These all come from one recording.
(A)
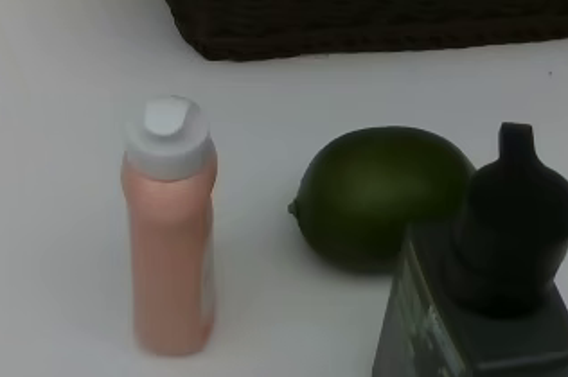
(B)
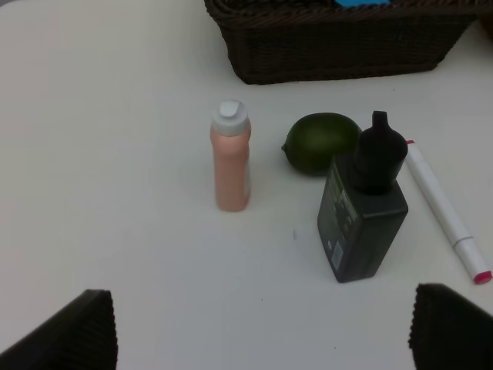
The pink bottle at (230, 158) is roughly 1.2 inches across.
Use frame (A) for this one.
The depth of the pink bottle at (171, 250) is 15.0 inches.
